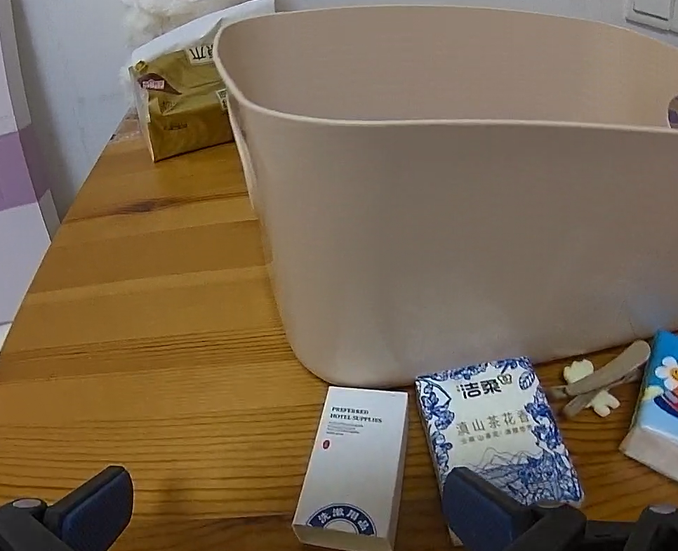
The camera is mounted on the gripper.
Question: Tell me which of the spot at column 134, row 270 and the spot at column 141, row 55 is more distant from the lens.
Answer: the spot at column 141, row 55

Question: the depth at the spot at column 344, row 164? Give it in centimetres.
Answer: 13.3cm

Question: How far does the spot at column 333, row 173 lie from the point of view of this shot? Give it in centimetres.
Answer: 13.6cm

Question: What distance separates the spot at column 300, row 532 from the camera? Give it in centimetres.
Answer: 15.2cm

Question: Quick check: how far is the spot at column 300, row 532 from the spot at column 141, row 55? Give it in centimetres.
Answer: 39.2cm

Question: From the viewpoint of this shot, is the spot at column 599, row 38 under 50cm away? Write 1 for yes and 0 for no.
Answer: 1

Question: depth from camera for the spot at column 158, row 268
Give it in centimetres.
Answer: 28.3cm

